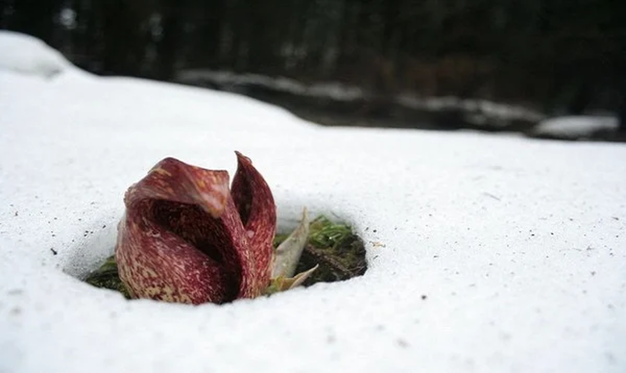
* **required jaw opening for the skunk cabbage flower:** 9.0 cm.
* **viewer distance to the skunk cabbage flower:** 37.0 cm.
